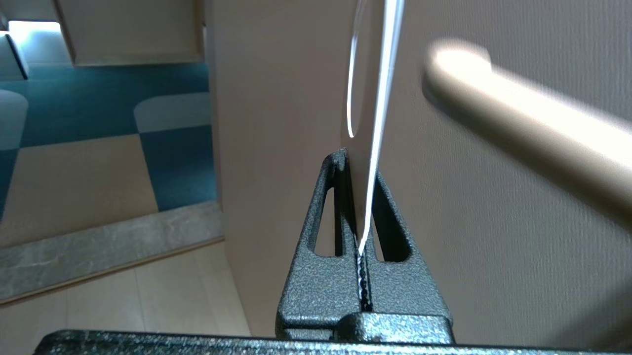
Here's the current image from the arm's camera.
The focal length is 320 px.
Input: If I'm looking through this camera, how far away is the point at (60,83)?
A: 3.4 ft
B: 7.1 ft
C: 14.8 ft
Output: B
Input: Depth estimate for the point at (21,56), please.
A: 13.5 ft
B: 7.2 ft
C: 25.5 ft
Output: B
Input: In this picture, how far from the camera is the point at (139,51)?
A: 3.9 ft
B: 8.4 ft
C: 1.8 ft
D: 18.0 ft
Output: B
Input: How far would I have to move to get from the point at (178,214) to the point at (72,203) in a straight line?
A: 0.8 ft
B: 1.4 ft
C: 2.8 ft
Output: B
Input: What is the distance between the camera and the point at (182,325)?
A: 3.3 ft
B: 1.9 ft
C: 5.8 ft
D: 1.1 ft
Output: A
